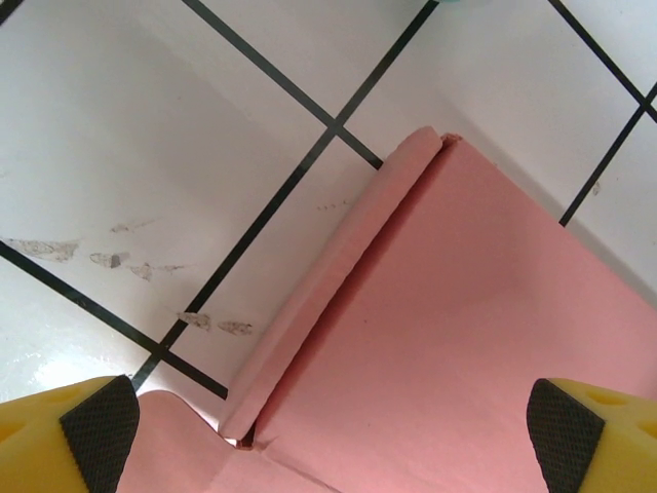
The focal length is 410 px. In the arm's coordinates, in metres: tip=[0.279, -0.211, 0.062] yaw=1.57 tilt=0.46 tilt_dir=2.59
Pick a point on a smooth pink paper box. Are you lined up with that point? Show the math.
Smooth pink paper box: at (429, 318)
Where the gripper would land: (314, 368)
Gap right in the picture ≈ 0.037 m
Gap up in the picture ≈ 0.011 m
Picture right, in the arm's axes = (cos(yaw), sin(yaw)) = (cos(1.57), sin(1.57)) = (0.001, 1.000)
Picture up, in the arm's axes = (-sin(yaw), cos(yaw)) = (-1.000, 0.001)
Move = gap right × picture right + gap up × picture up = 0.037 × (0.001, 1.000) + 0.011 × (-1.000, 0.001) = (-0.011, 0.037) m
New position = tip + move = (0.279, -0.211) + (-0.011, 0.037) = (0.268, -0.174) m
Length of the move = √((-0.011)² + 0.037²) = 0.039 m
Lined up (within 0.02 m)? 0.039 ≥ 0.02, so no
